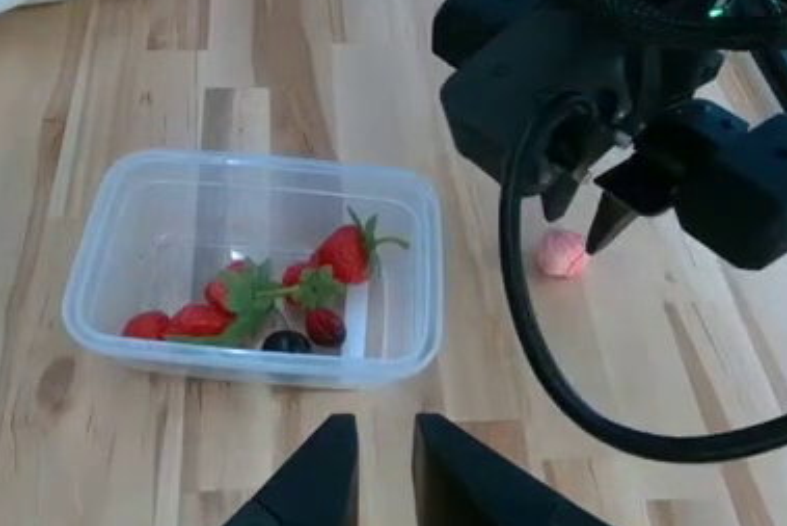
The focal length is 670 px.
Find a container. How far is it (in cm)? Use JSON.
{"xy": [198, 211], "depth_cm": 38.8}
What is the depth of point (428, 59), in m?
0.48
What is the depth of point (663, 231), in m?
0.41
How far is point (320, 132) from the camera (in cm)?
43.9
